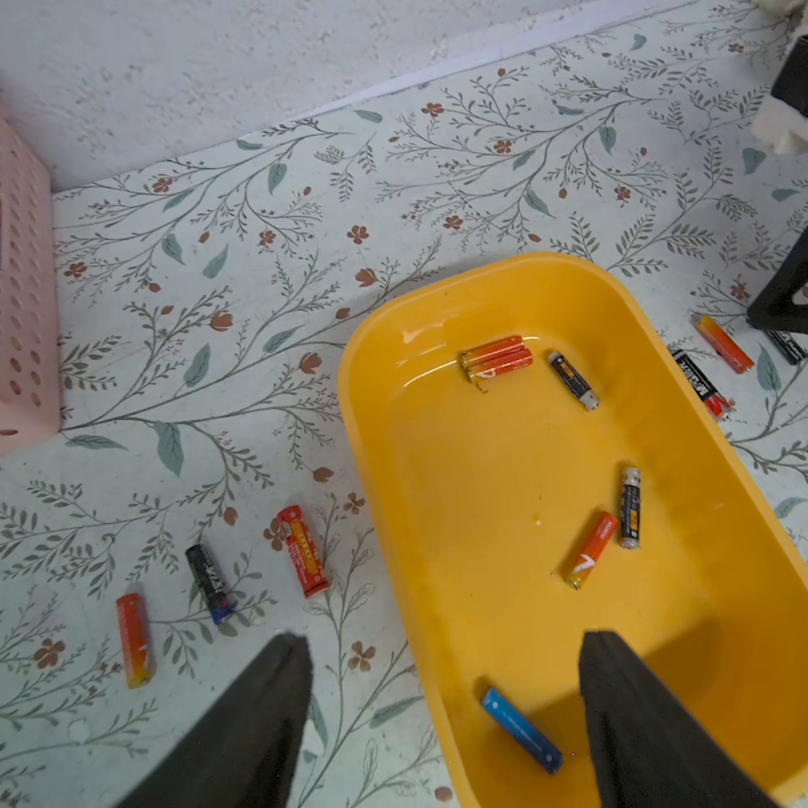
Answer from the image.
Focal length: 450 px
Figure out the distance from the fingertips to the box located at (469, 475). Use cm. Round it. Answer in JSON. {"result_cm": 17}
